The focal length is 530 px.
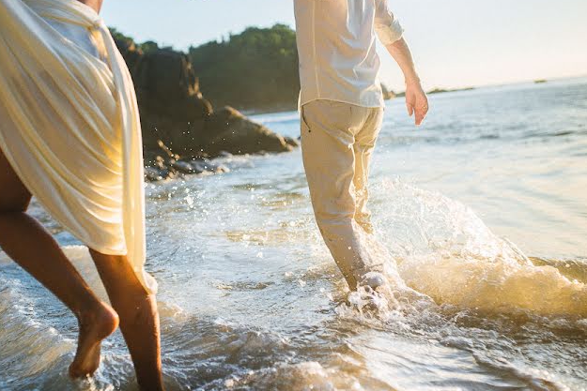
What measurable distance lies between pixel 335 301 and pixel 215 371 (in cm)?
113

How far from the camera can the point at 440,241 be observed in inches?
178

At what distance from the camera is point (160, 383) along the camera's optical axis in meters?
1.95

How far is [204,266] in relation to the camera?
4.29m

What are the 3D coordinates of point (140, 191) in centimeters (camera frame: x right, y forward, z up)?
(-54, 185, 1)

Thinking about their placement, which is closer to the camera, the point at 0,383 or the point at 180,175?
the point at 0,383

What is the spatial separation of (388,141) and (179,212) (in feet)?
45.3

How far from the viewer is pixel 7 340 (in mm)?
2681

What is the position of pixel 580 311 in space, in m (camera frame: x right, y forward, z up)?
(1.47, 2.77, -0.60)

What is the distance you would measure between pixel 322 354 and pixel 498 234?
9.49 ft

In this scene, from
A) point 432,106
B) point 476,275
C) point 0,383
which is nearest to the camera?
point 0,383

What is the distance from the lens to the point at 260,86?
78.7 metres

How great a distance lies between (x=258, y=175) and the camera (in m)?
12.5

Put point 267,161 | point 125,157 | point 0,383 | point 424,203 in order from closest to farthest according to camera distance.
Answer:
point 125,157 < point 0,383 < point 424,203 < point 267,161

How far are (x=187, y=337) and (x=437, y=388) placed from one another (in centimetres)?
128

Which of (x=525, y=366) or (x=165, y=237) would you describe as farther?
(x=165, y=237)

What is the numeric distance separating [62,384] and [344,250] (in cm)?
173

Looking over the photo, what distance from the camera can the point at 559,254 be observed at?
4.04 m

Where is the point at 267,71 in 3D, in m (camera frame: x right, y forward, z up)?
(-4.06, 80.94, 18.66)

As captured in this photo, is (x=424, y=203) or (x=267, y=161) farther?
(x=267, y=161)

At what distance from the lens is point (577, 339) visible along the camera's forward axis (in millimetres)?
2489

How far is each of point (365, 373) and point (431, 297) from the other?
1148 mm

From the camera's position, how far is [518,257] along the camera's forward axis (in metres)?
3.99
